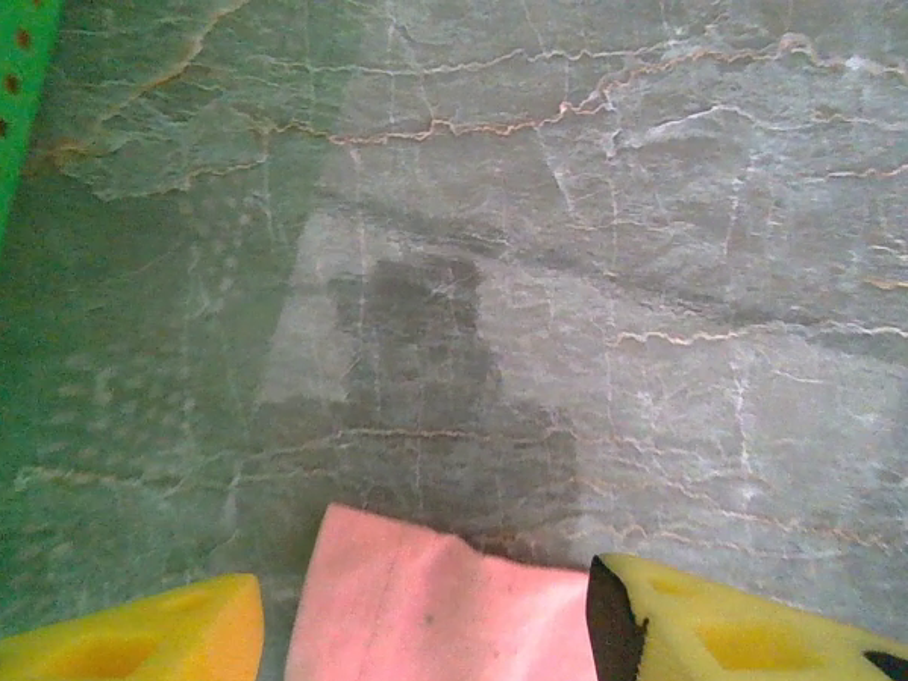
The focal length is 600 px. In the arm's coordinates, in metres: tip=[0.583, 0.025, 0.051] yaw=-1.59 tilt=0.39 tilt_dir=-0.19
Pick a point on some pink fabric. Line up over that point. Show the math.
Pink fabric: pixel (428, 633)
Spot straight below the gripper: (414, 521)
Gap right in the picture ~ 0.002 m
Gap up in the picture ~ -0.025 m
Picture right, in the arm's axes = (cos(yaw), sin(yaw)) = (cos(-1.59), sin(-1.59)) = (-0.019, -1.000)
Picture up, in the arm's axes = (-sin(yaw), cos(yaw)) = (1.000, -0.019)
Move = gap right * picture right + gap up * picture up = 0.002 * (-0.019, -1.000) + (-0.025) * (1.000, -0.019) = (-0.025, -0.002) m
Target = tip + move = (0.583, 0.025) + (-0.025, -0.002) = (0.558, 0.023) m
Distance to move = sqrt((-0.025)**2 + (-0.002)**2) = 0.025 m
Already lined up (within 0.02 m)? 0.025 >= 0.02, so no
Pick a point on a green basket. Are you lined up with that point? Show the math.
Green basket: pixel (17, 26)
Spot straight below the gripper: (414, 521)
Gap right in the picture ~ -0.065 m
Gap up in the picture ~ 0.091 m
Picture right, in the arm's axes = (cos(yaw), sin(yaw)) = (cos(-1.59), sin(-1.59)) = (-0.019, -1.000)
Picture up, in the arm's axes = (-sin(yaw), cos(yaw)) = (1.000, -0.019)
Move = gap right * picture right + gap up * picture up = -0.065 * (-0.019, -1.000) + 0.091 * (1.000, -0.019) = (0.092, 0.063) m
Target = tip + move = (0.583, 0.025) + (0.092, 0.063) = (0.675, 0.088) m
Distance to move = sqrt(0.092**2 + 0.063**2) = 0.112 m
Lined up (within 0.02 m)? 0.112 >= 0.02, so no
